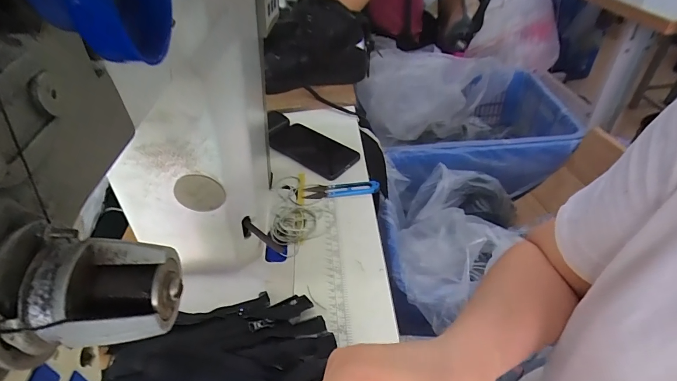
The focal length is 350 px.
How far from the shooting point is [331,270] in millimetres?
441

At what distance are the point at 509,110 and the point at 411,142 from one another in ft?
1.645

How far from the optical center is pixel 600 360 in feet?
0.768

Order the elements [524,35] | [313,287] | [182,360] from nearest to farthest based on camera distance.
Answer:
[182,360] < [313,287] < [524,35]

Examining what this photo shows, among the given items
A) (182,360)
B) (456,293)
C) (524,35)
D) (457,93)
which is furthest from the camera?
(524,35)

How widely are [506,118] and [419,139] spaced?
46.3 cm

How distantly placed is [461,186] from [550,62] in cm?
154.7

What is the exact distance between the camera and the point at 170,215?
0.361m

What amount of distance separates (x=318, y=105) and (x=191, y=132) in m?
0.490

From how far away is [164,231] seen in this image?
0.380 meters

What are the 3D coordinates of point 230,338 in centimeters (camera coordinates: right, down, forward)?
(-10.3, 14.1, 33.4)

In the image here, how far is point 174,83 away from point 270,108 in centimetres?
52.8

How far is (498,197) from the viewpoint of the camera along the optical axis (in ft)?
2.891

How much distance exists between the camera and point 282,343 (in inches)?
13.48

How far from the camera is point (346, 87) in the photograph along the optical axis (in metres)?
0.808

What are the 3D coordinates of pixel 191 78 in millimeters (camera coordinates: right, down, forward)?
(-108, -82, 258)

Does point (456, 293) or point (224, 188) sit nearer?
point (224, 188)

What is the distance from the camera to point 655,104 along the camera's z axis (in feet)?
6.998

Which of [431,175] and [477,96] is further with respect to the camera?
[477,96]

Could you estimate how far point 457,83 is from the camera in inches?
40.85

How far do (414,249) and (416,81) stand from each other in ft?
2.033

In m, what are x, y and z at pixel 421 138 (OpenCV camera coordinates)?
(0.268, -0.167, 1.136)

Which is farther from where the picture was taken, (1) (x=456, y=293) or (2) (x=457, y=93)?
(2) (x=457, y=93)
